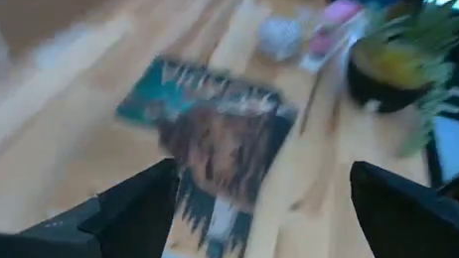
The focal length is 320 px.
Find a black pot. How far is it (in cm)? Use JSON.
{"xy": [370, 91], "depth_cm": 38.5}
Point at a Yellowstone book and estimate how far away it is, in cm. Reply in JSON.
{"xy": [222, 118], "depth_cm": 33.7}
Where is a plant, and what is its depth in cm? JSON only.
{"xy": [411, 41], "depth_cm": 36.8}
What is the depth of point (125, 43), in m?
0.461
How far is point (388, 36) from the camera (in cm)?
37.1
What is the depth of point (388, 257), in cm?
8.6
